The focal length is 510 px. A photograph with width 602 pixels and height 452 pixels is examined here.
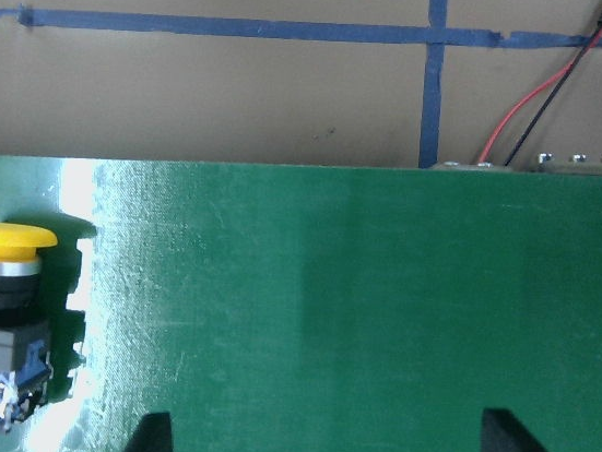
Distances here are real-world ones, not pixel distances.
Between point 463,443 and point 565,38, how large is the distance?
228 millimetres

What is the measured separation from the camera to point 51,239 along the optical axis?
0.714ft

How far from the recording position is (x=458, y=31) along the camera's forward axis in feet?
0.965

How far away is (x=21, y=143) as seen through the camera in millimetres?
291

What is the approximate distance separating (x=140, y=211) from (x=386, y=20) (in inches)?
7.04

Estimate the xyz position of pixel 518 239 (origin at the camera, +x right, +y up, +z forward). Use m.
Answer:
(0.093, -0.006, 0.219)

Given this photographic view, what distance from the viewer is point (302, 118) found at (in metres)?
0.292

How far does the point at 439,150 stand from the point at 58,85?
22.3 cm

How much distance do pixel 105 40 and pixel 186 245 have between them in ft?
0.495

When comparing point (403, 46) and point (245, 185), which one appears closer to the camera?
point (245, 185)

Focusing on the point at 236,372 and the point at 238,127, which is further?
the point at 238,127

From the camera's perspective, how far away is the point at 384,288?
220mm

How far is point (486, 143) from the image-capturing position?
292 mm

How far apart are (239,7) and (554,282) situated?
0.725ft

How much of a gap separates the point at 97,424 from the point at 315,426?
9.5 centimetres

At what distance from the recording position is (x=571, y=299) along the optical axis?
0.219 m

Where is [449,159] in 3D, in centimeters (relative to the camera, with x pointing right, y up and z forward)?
(8.4, 3.7, 29.1)

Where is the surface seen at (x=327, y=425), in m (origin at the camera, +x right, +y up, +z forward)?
(0.011, -0.086, 0.217)

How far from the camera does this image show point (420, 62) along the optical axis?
294mm

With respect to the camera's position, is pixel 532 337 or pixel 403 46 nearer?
pixel 532 337

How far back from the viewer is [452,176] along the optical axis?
0.719 feet
